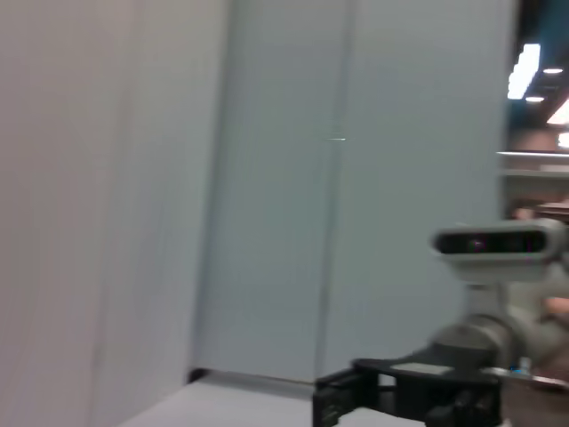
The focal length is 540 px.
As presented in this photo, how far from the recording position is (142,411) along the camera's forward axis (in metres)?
1.288

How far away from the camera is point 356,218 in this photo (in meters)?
1.361

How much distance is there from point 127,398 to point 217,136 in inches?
27.84

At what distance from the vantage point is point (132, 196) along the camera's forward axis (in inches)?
45.63

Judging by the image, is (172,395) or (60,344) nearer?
(60,344)

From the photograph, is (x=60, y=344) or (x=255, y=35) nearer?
(x=60, y=344)

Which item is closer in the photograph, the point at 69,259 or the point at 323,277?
the point at 69,259

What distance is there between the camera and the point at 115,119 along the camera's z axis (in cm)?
107.4

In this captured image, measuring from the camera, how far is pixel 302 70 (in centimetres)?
143.3

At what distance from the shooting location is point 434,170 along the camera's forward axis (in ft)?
4.285

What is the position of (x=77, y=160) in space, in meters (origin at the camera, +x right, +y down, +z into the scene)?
(-0.363, -0.100, 0.986)

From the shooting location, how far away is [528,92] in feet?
18.665

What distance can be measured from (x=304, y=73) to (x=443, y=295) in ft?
2.183

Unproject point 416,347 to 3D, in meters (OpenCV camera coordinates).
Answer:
(0.330, 0.315, 1.303)

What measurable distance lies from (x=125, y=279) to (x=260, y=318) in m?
0.424

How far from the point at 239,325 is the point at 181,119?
1.878ft

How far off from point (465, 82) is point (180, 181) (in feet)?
2.384

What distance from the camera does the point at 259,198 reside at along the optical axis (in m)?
1.456

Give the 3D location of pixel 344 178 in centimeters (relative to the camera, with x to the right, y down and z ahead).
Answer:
(16.8, -9.6, 137.5)

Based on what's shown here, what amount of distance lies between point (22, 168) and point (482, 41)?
1.038 m

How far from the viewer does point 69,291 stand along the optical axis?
1.008 meters
